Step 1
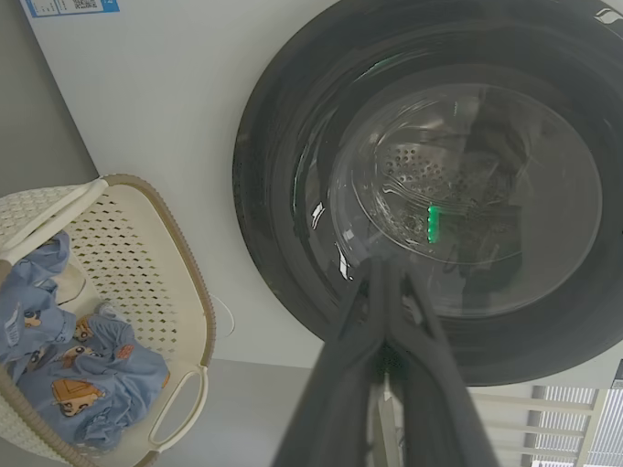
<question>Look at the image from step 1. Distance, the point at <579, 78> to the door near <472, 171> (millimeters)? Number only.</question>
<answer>163</answer>
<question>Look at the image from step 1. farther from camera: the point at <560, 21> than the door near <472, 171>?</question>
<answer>No.</answer>
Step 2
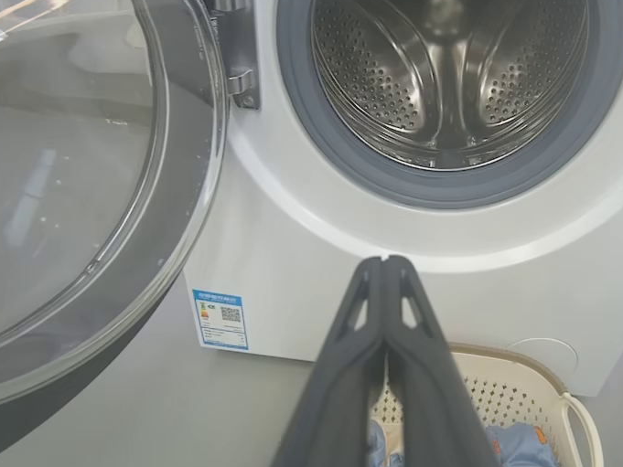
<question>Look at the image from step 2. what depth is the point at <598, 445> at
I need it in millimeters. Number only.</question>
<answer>408</answer>
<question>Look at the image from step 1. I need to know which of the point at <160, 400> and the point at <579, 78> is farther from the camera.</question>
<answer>point at <160, 400></answer>
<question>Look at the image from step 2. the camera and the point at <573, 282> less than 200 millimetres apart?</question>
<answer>No.</answer>
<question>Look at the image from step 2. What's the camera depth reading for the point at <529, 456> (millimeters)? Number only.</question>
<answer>444</answer>
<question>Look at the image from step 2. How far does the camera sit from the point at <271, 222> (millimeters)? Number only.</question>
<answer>519</answer>
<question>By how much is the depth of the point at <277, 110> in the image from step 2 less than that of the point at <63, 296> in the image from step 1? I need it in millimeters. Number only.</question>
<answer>119</answer>
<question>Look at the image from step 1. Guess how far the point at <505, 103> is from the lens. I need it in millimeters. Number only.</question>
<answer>389</answer>
